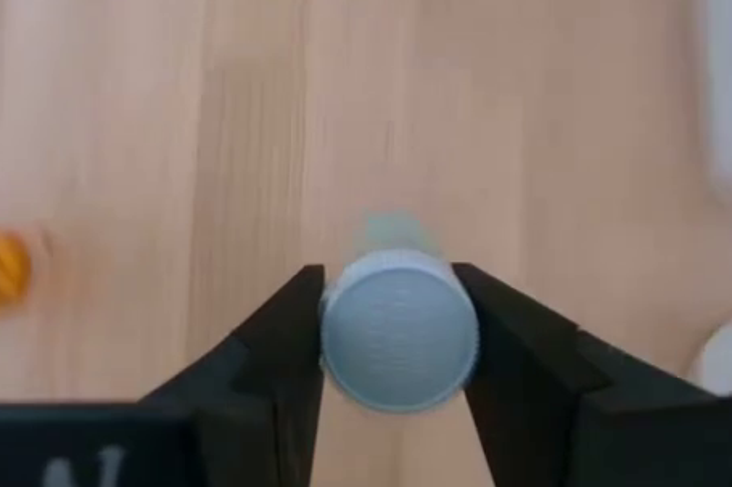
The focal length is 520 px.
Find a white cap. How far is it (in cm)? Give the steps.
Position in the image: (398, 317)
Opposite edges: (400, 249), (400, 412)
Apparent size = 412 - 249 = 163 px
Physical size ≈ 2.6 cm
Distance = focal length × physical size / apparent size = 520 × 2.6 / 163 = 8.3 cm
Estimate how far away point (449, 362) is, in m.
0.083
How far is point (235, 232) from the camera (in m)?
0.221
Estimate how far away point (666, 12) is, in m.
0.225
